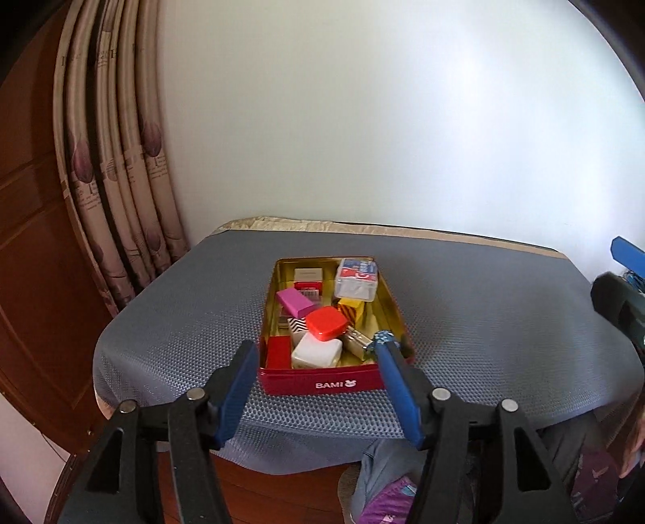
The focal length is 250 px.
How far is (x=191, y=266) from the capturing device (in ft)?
1.772

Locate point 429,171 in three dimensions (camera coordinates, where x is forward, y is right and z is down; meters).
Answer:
(0.603, 0.313, -0.302)

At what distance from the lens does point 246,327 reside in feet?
1.207

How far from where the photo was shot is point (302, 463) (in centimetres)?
34.3

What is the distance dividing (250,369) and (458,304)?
40.7 centimetres

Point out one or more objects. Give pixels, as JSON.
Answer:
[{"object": "grey mesh-covered table", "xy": [182, 323]}]

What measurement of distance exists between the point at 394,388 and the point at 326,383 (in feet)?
0.601

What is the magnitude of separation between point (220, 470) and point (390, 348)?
84.3cm

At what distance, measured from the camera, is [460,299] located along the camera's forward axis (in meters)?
0.402

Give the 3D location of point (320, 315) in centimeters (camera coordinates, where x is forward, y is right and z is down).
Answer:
(32.2, 0.3, 4.8)

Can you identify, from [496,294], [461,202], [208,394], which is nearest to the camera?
[208,394]

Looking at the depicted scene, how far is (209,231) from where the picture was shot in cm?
86.4

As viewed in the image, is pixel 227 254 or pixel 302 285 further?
pixel 227 254

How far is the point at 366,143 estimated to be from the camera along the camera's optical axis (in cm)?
60.2

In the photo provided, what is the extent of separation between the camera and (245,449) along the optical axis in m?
0.308

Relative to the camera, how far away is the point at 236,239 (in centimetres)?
65.9

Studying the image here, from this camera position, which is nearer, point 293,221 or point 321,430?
point 321,430

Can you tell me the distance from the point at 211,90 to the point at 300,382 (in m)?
0.850
